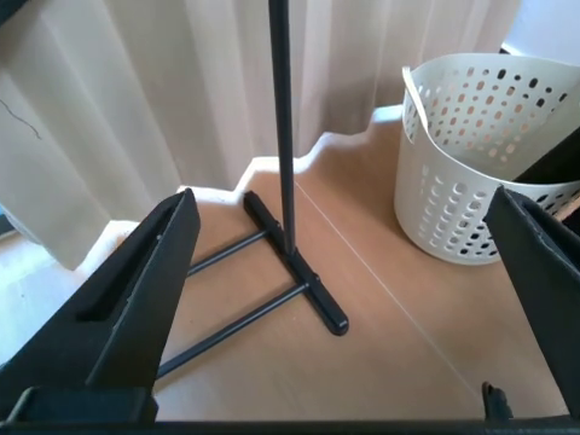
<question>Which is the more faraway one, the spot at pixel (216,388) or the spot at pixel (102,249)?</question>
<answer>the spot at pixel (102,249)</answer>
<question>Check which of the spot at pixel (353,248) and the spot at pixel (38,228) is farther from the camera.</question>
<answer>the spot at pixel (353,248)</answer>
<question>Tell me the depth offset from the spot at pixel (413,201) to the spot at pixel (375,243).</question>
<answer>~138mm</answer>
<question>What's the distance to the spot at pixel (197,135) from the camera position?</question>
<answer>~886mm</answer>
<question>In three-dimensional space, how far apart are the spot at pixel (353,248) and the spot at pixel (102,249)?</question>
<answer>~593mm</answer>
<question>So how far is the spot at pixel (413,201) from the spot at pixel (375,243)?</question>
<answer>~176mm</answer>
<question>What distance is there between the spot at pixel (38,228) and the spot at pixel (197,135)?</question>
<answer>~356mm</answer>
